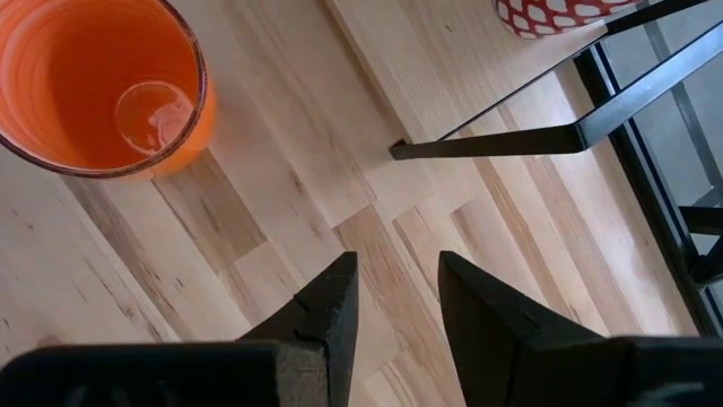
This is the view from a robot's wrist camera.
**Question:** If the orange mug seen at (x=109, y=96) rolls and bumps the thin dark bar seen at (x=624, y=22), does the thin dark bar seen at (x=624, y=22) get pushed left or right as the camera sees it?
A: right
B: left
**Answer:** A

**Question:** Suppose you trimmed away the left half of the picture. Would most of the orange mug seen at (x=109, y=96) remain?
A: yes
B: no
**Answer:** B

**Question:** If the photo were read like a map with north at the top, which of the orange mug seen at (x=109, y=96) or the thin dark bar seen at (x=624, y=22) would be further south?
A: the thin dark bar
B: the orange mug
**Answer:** B

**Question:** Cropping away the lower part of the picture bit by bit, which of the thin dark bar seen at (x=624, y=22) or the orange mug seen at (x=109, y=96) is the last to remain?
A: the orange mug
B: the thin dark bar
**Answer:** B

